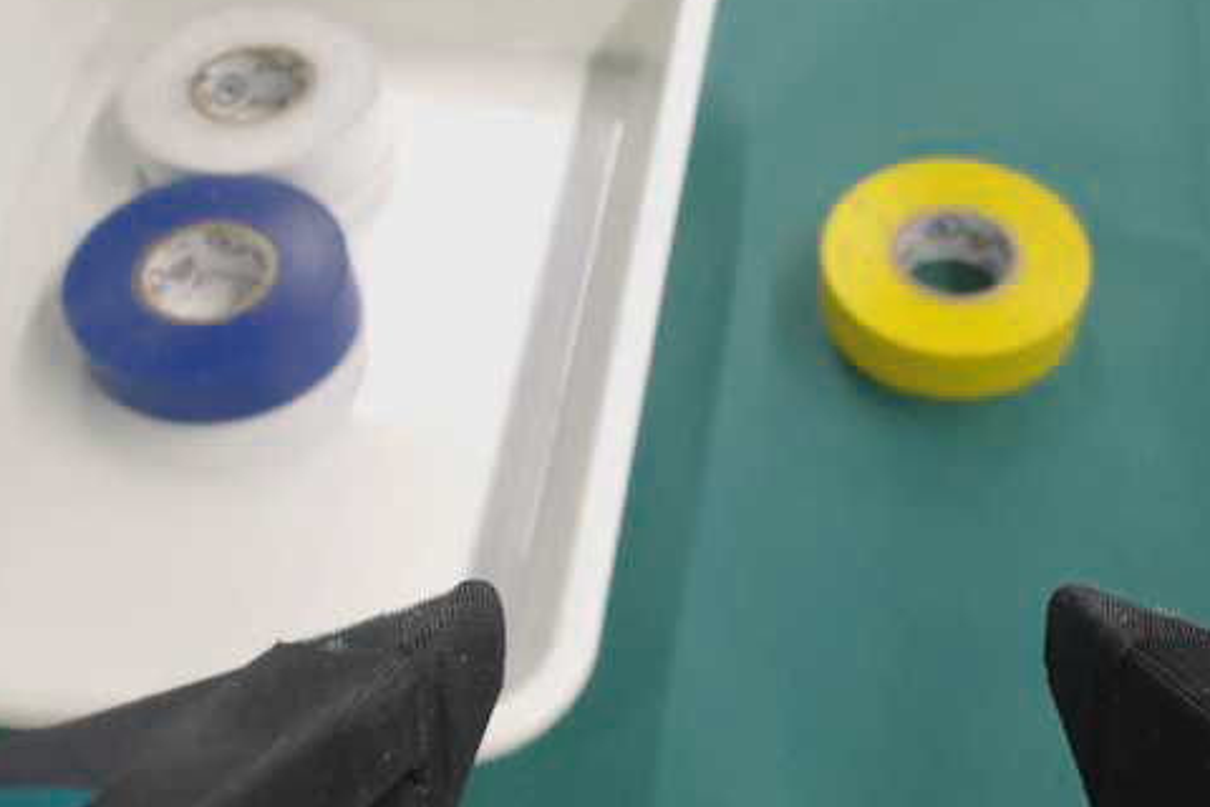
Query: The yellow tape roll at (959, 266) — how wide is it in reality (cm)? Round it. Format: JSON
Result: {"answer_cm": 7}
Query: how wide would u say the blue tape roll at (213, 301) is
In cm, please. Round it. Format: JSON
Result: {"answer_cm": 7}
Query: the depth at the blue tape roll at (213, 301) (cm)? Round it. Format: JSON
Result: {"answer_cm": 45}
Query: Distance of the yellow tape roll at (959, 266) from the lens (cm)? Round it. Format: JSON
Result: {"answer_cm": 47}
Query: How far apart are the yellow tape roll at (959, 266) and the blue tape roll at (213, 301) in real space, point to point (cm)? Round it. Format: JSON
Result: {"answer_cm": 21}
